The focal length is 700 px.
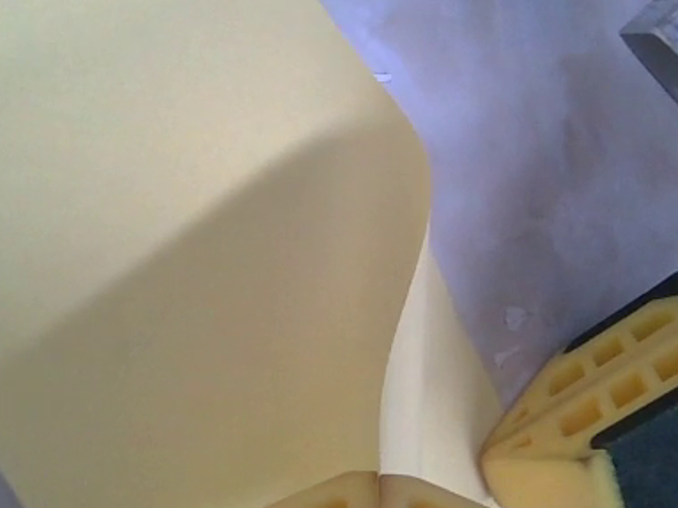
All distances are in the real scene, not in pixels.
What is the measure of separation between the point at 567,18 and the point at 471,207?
0.238 ft

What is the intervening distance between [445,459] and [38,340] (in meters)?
0.09

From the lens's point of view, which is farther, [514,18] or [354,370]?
[514,18]

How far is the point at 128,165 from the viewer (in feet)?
0.41

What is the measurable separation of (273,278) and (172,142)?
3.3cm

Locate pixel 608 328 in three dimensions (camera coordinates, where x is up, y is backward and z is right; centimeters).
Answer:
(-1.8, -17.0, 6.7)

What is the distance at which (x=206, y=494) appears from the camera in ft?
0.42

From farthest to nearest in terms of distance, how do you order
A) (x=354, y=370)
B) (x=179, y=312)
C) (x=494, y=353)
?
(x=494, y=353), (x=354, y=370), (x=179, y=312)

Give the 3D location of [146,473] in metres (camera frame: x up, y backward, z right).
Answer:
(-0.039, -0.124, -0.034)

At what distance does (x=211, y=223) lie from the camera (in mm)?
134

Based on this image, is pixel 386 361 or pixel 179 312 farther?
pixel 386 361

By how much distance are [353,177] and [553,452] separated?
0.07 meters

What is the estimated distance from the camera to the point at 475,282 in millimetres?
172

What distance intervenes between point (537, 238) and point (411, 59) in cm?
5.9

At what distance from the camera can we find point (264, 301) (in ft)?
0.46

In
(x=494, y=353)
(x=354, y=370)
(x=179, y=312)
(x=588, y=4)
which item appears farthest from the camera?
(x=588, y=4)

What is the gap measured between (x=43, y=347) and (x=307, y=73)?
0.248 feet

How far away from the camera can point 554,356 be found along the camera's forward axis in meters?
0.18

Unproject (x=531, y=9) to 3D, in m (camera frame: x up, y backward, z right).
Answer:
(0.069, -0.193, 0.054)

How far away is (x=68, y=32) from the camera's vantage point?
0.401ft

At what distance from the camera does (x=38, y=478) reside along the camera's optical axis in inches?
4.49

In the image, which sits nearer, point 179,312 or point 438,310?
point 179,312

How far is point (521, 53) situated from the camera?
189 millimetres
